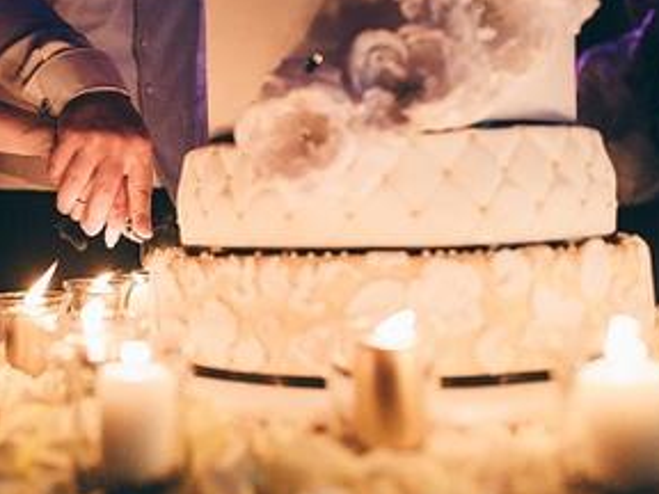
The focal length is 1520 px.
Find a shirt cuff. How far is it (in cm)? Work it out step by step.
Pixel: (72, 78)
Endpoints: (26, 88), (117, 69)
Size in the image = sqrt((117 - 26)^2 + (88 - 69)^2) = 93 px
Physical size: about 8.7 cm
Depth = focal length * physical size / size in the image = 1520 * 8.7 / 93 = 142.2 cm
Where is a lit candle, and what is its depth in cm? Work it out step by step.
Pixel: (623, 412)
Endpoints: (621, 316), (628, 488)
Size in the image = sqrt((628 - 621)^2 + (488 - 316)^2) = 172 px
Physical size: about 11.4 cm
Depth = focal length * physical size / size in the image = 1520 * 11.4 / 172 = 100.7 cm
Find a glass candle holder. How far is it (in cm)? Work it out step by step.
Pixel: (26, 328)
Endpoints: (17, 293), (37, 373)
Size in the image = sqrt((37 - 17)^2 + (373 - 293)^2) = 82 px
Physical size: about 7.5 cm
Depth = focal length * physical size / size in the image = 1520 * 7.5 / 82 = 139.0 cm
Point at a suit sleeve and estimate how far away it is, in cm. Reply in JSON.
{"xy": [14, 14], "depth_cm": 148.8}
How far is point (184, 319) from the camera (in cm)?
125.8
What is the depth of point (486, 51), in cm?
110.9
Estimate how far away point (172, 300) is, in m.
1.27
